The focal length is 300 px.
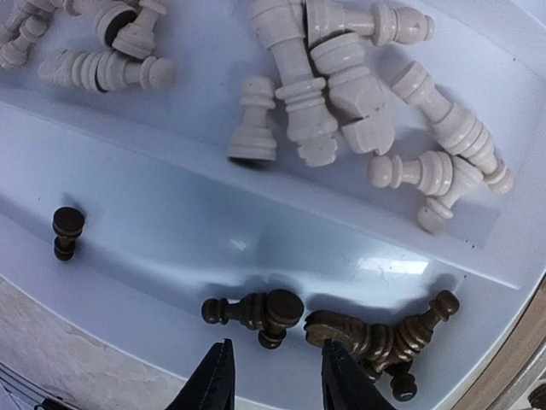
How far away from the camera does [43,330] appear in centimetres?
16.7

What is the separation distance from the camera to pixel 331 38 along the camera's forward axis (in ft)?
0.267

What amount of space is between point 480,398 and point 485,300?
92 mm

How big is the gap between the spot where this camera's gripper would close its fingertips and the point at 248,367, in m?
0.034

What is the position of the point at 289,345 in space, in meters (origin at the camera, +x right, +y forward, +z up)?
(0.008, 0.134, -0.067)

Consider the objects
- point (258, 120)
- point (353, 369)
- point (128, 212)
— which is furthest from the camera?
point (128, 212)

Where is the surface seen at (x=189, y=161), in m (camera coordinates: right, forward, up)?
(-0.028, 0.096, 0.014)

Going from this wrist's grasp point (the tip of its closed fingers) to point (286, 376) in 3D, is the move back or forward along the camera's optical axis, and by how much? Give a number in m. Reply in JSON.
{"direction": "forward", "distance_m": 0.025}

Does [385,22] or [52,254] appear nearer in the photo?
[385,22]

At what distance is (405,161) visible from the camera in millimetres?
97

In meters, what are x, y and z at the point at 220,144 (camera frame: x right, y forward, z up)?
(-0.019, 0.108, 0.022)

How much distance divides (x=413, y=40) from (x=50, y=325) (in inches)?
10.30

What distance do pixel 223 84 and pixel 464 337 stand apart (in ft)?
0.448

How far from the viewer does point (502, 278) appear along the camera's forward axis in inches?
3.48

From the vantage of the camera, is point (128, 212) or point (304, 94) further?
point (128, 212)

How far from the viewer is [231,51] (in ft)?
0.316

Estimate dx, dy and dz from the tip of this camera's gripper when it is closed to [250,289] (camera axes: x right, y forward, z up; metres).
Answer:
(-0.011, 0.032, 0.015)

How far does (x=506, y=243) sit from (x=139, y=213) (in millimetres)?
153

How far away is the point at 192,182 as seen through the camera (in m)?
0.113

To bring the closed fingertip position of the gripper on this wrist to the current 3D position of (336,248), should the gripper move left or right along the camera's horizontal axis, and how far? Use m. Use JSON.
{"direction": "right", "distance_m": 0.023}

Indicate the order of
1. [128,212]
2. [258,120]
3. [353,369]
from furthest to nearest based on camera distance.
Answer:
[128,212] > [258,120] > [353,369]

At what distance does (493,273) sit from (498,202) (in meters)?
0.030

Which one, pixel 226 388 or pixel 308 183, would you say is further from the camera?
pixel 308 183

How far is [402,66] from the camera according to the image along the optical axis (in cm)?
9.1

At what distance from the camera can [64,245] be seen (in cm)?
12.1

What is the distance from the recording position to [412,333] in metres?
0.112

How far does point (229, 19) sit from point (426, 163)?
0.085 metres
